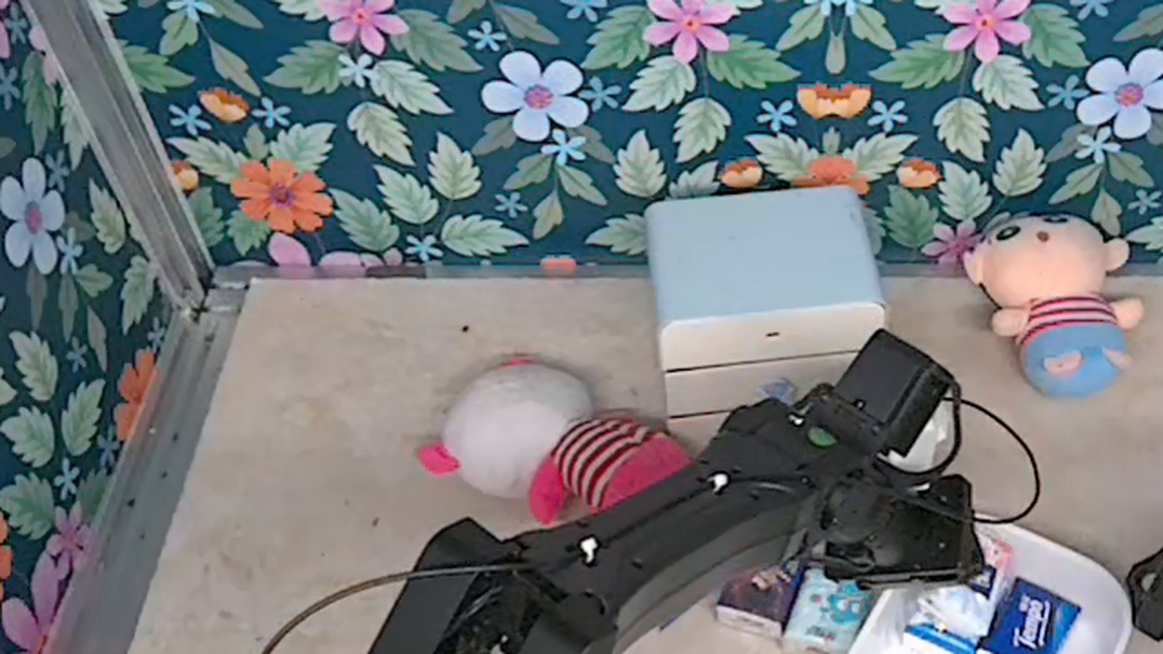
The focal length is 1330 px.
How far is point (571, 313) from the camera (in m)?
1.20
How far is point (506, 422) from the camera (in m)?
1.03
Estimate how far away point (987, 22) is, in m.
1.07
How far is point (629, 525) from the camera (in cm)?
62.0
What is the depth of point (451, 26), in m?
1.07
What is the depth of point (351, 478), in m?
1.09
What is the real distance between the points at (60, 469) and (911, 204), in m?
0.75
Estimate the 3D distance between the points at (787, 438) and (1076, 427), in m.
0.46
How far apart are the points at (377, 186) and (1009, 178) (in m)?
0.57
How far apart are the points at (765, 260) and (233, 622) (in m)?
0.49
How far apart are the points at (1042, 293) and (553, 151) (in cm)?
44.1
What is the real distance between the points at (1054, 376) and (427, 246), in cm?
58.8
